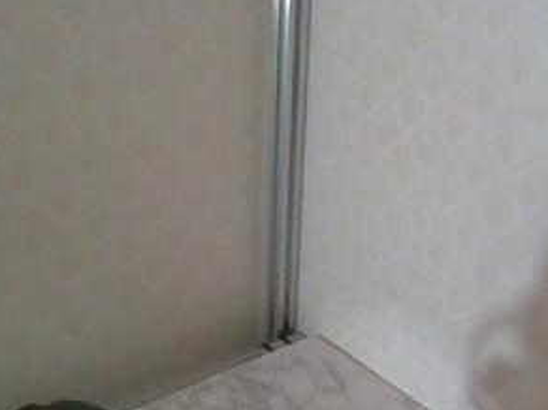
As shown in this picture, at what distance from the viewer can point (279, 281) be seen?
990 mm

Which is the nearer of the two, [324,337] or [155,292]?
[155,292]

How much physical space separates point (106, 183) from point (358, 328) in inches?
13.55

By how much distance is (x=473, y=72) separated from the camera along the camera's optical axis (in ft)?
2.220

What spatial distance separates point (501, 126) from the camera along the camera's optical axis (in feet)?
2.172

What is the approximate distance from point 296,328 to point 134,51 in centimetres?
43.6

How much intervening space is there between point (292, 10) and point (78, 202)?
315 millimetres

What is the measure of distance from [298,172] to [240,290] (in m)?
0.178

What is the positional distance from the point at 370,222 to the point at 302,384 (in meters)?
0.209

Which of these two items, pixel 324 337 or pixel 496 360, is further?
pixel 324 337

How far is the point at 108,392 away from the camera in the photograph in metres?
0.893

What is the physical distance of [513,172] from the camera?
2.173 feet

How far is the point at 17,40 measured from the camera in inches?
27.68

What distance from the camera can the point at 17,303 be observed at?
78.7cm

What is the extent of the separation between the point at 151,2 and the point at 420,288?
0.406 meters

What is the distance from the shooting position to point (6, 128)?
72.2cm

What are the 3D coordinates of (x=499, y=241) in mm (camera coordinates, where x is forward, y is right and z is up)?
(692, 216, -35)

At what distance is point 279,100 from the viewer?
89.6cm

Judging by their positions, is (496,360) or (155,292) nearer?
(496,360)

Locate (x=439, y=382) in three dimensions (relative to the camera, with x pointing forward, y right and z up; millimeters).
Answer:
(806, 186, -200)

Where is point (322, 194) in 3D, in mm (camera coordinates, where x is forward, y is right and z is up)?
(909, 61, 12)

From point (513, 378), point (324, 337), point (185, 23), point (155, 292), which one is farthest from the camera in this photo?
point (324, 337)

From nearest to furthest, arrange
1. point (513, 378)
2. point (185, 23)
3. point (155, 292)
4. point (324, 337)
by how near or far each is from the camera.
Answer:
point (513, 378) → point (185, 23) → point (155, 292) → point (324, 337)
